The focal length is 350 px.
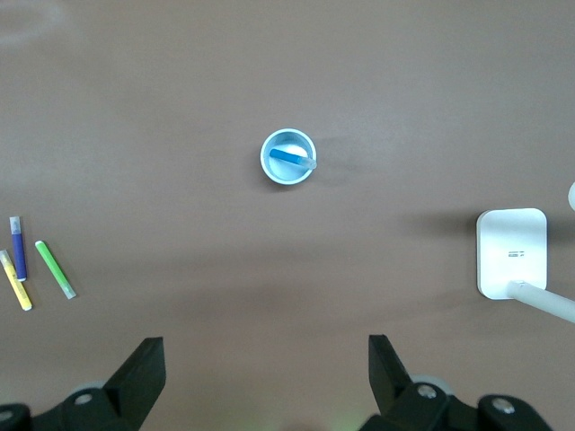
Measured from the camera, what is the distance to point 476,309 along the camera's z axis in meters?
0.666

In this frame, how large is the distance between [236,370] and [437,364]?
1.317 ft

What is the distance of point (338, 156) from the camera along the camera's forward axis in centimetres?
65.7

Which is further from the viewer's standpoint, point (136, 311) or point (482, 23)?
point (136, 311)

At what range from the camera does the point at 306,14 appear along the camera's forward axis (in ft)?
2.086

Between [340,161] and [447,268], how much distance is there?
29.2cm

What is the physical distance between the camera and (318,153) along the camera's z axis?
658 millimetres

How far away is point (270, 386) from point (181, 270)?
0.297 meters

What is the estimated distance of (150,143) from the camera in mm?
673

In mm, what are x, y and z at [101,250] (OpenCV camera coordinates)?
(-381, 69, 698)

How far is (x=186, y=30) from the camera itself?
65.1 centimetres

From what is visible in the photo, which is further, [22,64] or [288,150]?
[22,64]

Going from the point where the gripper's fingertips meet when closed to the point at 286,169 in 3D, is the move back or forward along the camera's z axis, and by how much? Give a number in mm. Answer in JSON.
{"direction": "forward", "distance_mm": 481}

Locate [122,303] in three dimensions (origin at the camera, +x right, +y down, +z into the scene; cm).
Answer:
(-34.1, 17.8, 70.6)

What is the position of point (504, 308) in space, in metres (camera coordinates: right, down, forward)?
(0.414, 0.176, 0.663)

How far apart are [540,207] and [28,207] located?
999 millimetres

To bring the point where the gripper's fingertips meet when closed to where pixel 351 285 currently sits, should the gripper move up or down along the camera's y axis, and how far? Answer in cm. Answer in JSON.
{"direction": "down", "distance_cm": 7.3}

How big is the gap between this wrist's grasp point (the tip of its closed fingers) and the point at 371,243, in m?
0.531

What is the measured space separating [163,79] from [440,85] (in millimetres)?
519

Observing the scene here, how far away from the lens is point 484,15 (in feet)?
2.031

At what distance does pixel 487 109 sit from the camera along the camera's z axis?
0.633 metres

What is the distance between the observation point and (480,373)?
2.221ft

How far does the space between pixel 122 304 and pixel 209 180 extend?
1.028 feet

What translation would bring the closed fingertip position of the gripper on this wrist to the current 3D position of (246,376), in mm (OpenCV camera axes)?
(-77, 266, 541)
